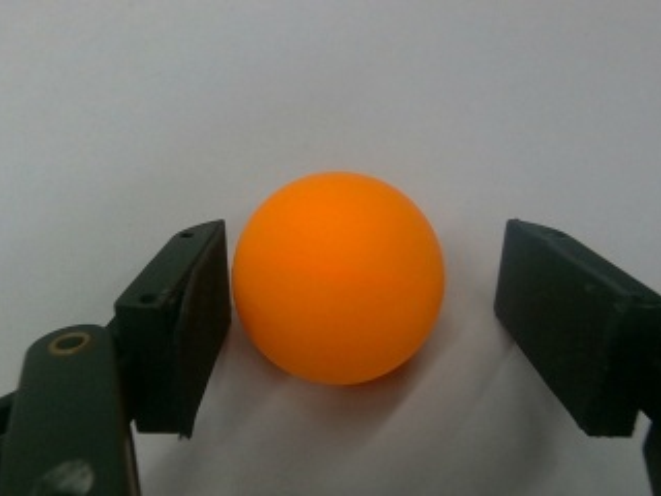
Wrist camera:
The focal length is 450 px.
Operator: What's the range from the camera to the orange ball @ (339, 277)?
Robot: ~72 mm
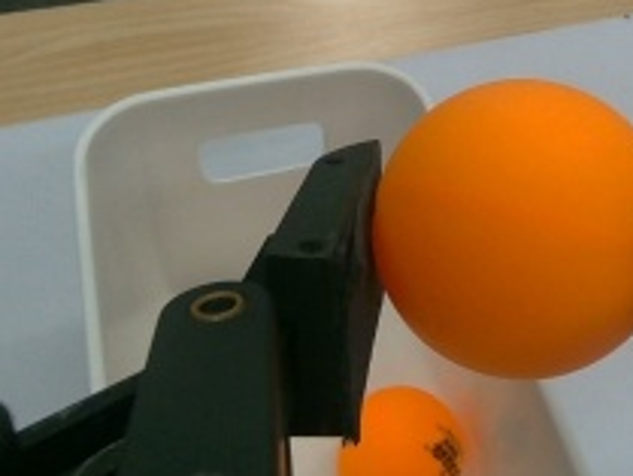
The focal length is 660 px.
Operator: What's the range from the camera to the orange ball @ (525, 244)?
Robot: ~79 mm
